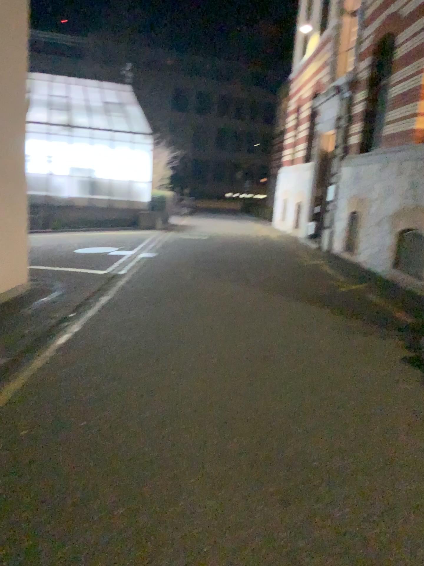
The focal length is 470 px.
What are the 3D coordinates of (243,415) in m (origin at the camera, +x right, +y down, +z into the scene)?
(0.22, 0.94, 3.18)

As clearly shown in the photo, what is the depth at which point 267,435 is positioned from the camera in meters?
2.93

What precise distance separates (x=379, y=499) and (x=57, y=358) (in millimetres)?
2783

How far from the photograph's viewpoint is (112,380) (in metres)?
3.66

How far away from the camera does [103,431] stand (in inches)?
114

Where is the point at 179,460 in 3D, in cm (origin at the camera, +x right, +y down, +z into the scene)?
(-18, 102, 262)

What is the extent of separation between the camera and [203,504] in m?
2.26

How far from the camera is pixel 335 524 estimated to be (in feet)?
7.13

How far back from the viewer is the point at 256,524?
2139mm

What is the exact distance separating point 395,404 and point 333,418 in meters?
0.59

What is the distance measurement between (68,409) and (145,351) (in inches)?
49.8

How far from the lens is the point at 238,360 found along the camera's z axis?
4.23m

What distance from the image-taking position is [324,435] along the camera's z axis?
2.97 metres

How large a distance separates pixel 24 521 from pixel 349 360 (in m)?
3.14

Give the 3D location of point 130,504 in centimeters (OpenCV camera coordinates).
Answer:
(-38, 108, 223)

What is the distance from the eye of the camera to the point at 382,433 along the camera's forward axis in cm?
304

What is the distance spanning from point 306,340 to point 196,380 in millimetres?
1602
